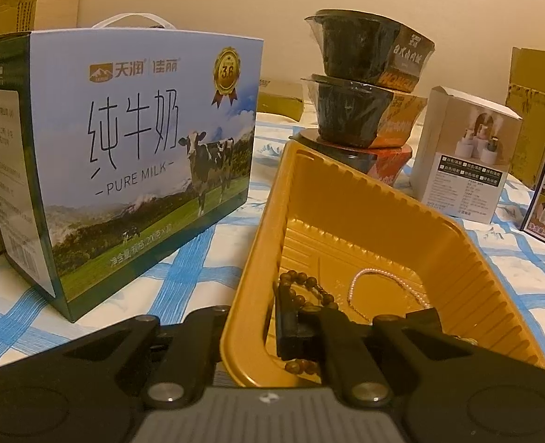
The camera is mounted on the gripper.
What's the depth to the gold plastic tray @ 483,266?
It's roughly 26.4 centimetres from the lens.

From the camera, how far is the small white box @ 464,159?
It's 45.9 centimetres away.

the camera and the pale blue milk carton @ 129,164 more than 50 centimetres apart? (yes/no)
No

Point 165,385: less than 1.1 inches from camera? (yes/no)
No

